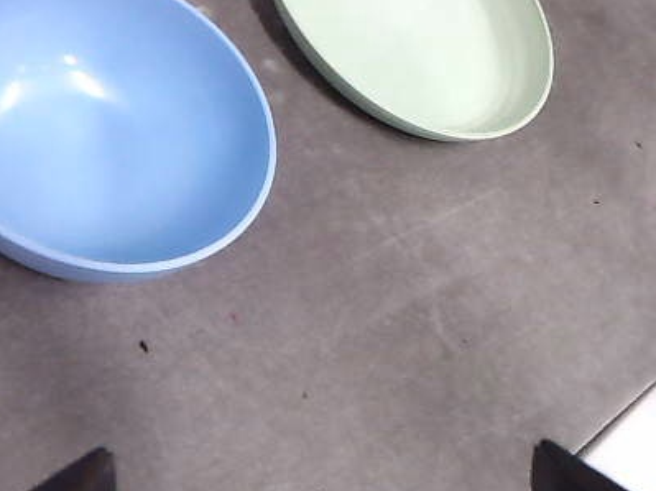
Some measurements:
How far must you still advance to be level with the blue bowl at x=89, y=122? I'd say 22.7 centimeters.
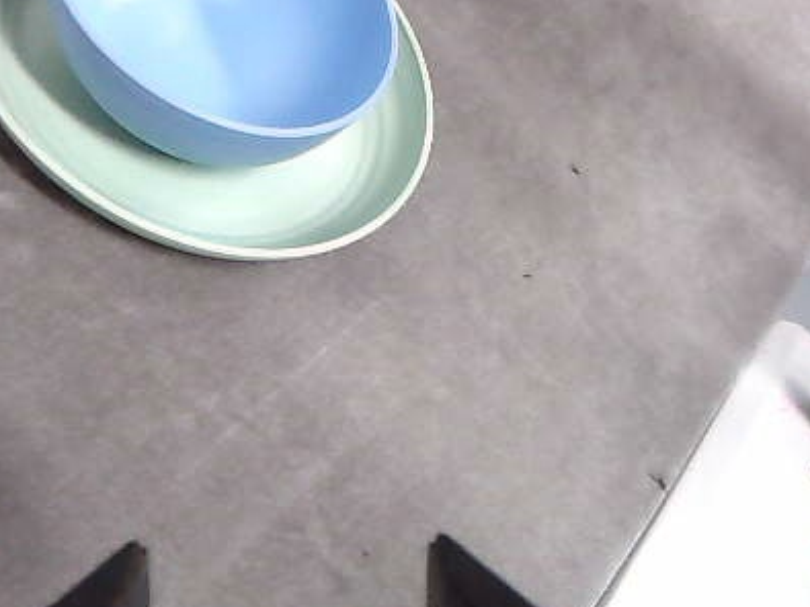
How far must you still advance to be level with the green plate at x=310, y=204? I'd say 27.7 centimeters.
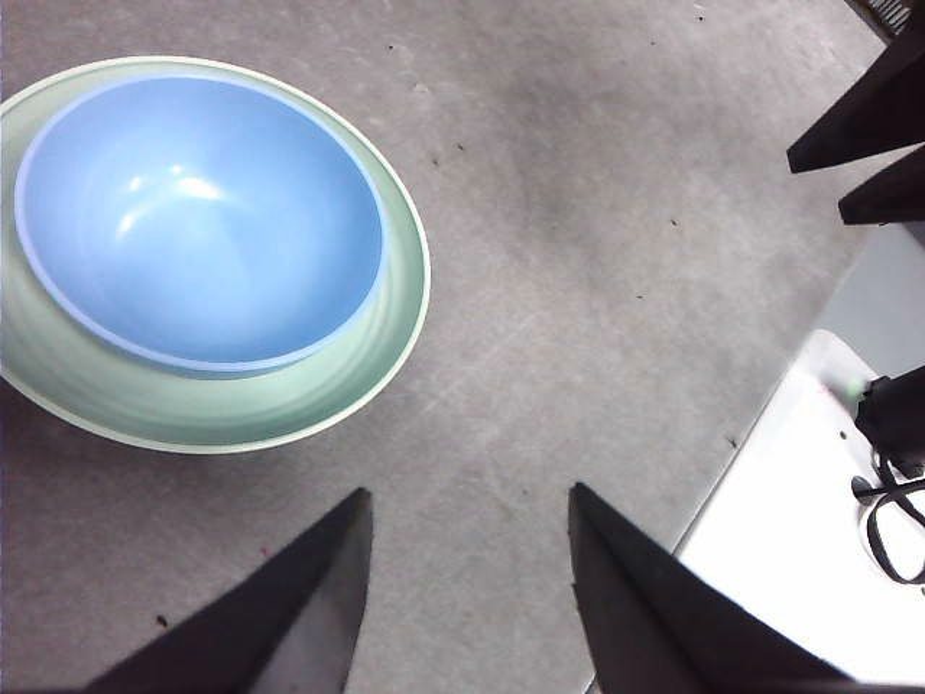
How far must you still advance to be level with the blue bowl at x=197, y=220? I'd say 20.0 centimeters.
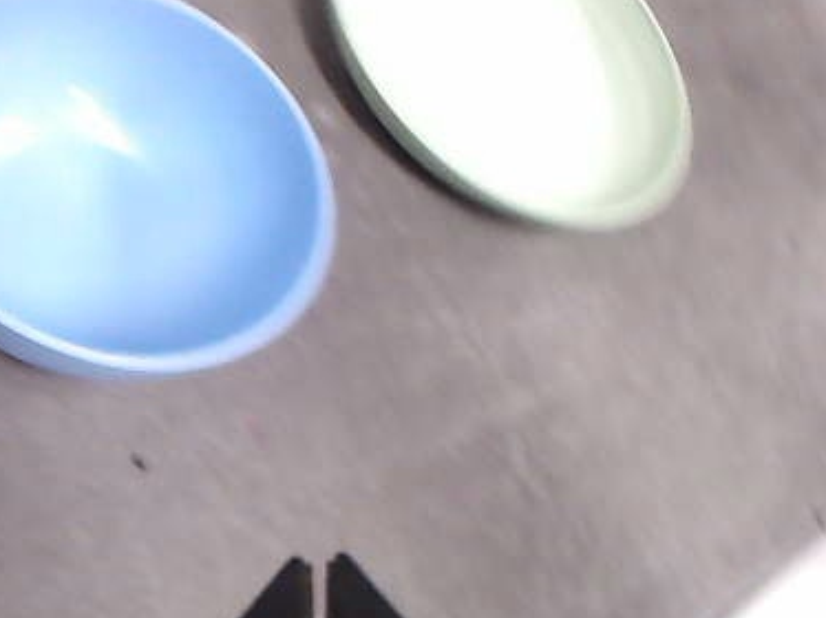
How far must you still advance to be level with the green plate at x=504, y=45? I'd say 40.7 centimeters.
